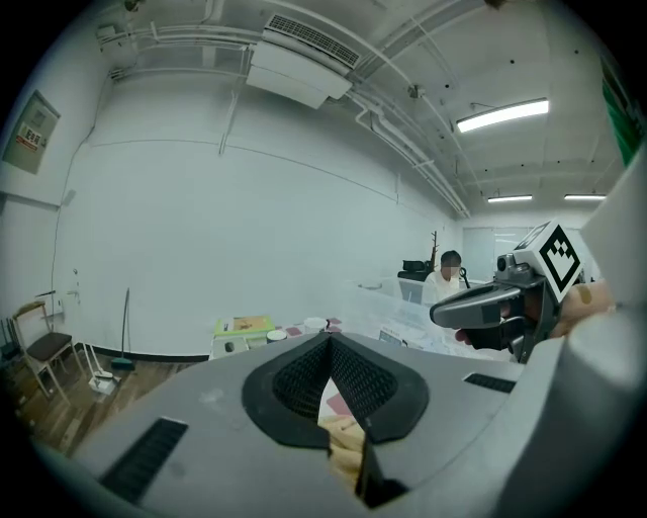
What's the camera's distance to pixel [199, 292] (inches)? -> The camera is separated from pixel [199, 292] by 43.4 inches.
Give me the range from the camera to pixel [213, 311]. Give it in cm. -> Seen from the camera, pixel [213, 311] lies at a depth of 117.2 centimetres.
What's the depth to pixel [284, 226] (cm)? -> In this image, the depth of pixel [284, 226] is roughly 147.7 centimetres.
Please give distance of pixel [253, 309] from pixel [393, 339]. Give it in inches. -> The distance of pixel [253, 309] from pixel [393, 339] is about 52.9 inches.
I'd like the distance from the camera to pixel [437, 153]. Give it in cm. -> The distance from the camera to pixel [437, 153] is 243.8 centimetres.
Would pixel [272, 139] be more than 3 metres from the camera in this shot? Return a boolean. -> false
